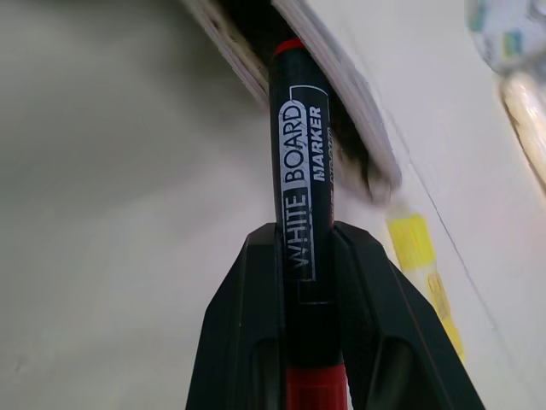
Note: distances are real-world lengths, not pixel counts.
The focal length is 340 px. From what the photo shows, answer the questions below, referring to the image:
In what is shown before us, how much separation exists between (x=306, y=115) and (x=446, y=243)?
24.4 cm

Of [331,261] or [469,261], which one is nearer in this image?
[331,261]

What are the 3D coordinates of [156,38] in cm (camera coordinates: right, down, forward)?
(-5.3, -7.9, 15.8)

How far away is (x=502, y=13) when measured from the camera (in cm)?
35.6

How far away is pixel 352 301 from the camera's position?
0.069m

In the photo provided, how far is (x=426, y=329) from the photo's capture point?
60 millimetres

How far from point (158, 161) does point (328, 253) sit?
0.098 metres

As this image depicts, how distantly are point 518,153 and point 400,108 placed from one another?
22.4 cm

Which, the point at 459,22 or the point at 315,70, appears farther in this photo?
the point at 459,22

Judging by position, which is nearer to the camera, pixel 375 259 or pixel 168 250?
pixel 375 259

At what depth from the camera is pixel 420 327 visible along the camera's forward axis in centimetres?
6.0

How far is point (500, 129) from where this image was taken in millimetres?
398

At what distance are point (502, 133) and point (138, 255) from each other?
43.4 cm

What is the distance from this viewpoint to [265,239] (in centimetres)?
8.3

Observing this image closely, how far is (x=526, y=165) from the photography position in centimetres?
39.9

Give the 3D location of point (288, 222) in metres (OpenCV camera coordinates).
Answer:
(0.005, 0.005, 0.087)

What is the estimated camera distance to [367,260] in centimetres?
7.2

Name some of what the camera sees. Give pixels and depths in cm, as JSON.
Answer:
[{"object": "red marker", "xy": [299, 162], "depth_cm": 8.9}]
